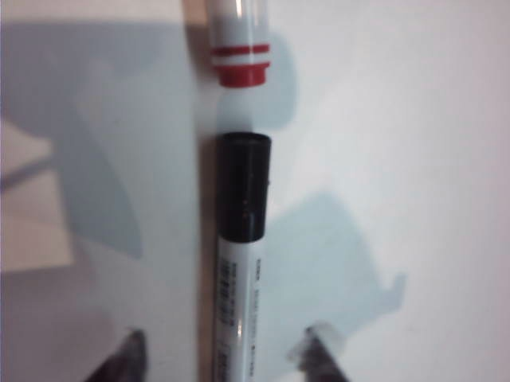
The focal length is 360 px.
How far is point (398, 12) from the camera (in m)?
0.119
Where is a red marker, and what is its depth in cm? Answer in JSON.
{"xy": [237, 21], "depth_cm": 9.4}
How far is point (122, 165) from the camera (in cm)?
11.2
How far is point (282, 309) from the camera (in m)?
0.153
